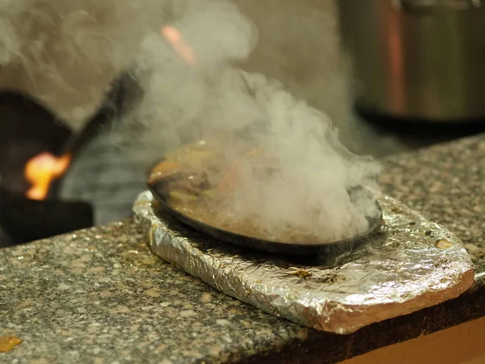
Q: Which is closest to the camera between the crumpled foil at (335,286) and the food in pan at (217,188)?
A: The crumpled foil.
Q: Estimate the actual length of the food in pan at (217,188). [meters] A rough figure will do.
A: 0.22 m.
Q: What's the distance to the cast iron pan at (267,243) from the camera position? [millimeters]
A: 906 mm.
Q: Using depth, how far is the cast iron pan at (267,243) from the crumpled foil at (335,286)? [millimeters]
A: 82 mm.
